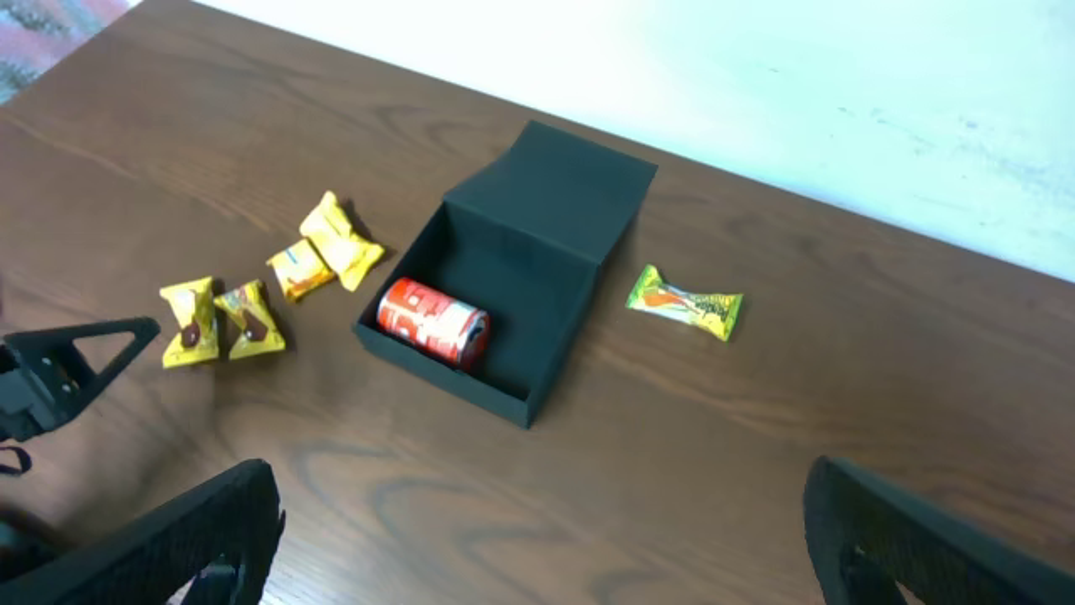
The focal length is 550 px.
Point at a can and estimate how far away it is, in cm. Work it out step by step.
Pixel: (424, 316)
Endpoints: (420, 349), (446, 296)
Span in pixels = √((446 − 420)² + (349 − 296)²) = 59 px
Real span ≈ 6.1 cm
Depth = focal length × real span ÷ span in pixels = 550 × 6.1 ÷ 59 = 56.9 cm
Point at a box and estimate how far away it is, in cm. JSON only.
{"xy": [521, 234], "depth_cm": 61.1}
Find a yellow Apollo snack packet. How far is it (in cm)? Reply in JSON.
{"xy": [348, 252], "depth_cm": 64.6}
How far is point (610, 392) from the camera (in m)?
0.603
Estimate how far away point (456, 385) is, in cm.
55.8
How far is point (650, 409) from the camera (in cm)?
59.5
